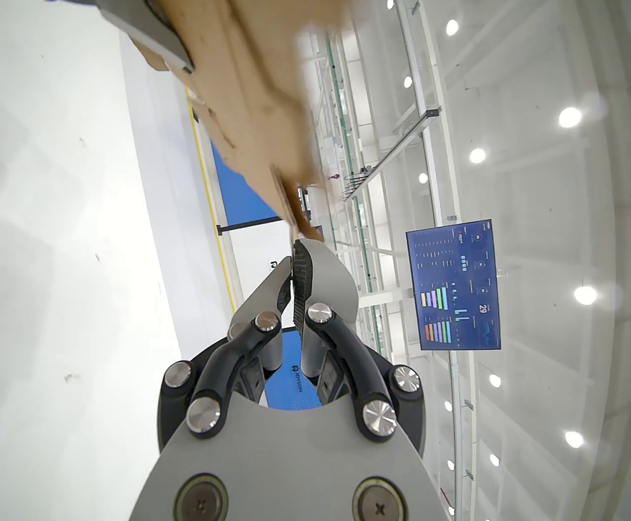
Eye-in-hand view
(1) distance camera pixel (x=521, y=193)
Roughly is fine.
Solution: 3.0 meters
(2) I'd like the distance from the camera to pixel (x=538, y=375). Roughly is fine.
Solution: 3.1 meters
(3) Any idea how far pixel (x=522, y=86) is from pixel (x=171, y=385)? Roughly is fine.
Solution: 4.5 meters
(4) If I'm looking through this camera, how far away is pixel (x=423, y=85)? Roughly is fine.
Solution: 4.0 meters
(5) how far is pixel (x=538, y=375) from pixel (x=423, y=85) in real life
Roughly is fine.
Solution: 5.0 meters
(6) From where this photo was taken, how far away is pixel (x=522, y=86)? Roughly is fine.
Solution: 2.7 meters
